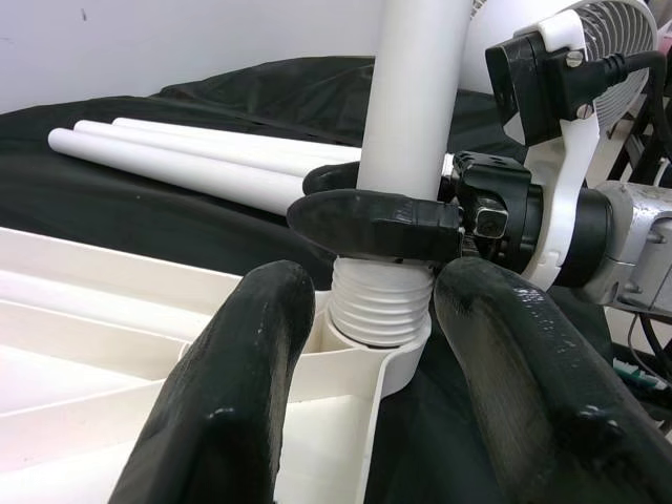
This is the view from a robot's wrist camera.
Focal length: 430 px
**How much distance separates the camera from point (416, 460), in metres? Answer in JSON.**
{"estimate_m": 0.194}

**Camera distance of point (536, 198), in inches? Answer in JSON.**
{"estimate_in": 6.7}

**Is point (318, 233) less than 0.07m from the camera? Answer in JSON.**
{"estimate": false}

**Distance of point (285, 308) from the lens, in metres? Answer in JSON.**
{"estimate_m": 0.079}

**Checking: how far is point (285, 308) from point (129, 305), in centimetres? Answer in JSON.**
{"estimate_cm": 19.6}

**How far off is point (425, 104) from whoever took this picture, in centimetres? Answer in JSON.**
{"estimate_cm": 15.1}

